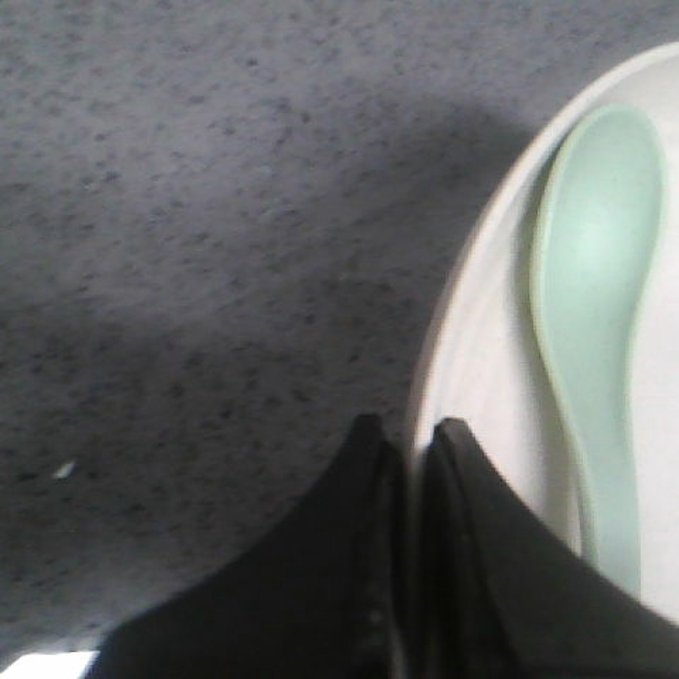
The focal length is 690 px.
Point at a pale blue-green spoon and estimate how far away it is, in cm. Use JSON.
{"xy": [603, 204], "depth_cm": 17.0}
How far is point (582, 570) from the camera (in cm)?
7.6
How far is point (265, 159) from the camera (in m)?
0.228
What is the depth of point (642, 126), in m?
0.171
